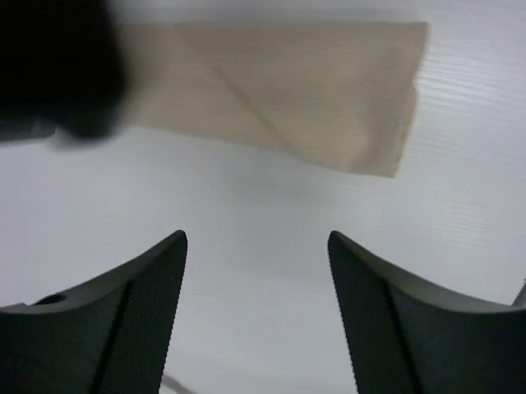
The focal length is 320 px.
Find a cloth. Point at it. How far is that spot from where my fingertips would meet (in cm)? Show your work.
Where the fingertips would meet: at (256, 238), depth ≈ 14.9 cm
Cloth: at (322, 92), depth ≈ 22.0 cm
Ahead = object depth - fingertip depth = 22.0 - 14.9 = 7.1 cm
Right of the fingertips ≈ 4.4 cm
Down from the fingertips ≈ -9.1 cm
Straight-line distance = sqrt(ahead^2 + right^2 + down^2) = sqrt(7.1^2 + 4.4^2 + (-9.1)^2) = 12.4 cm
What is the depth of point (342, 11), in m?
0.215
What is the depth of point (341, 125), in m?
0.227
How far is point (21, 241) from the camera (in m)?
0.397
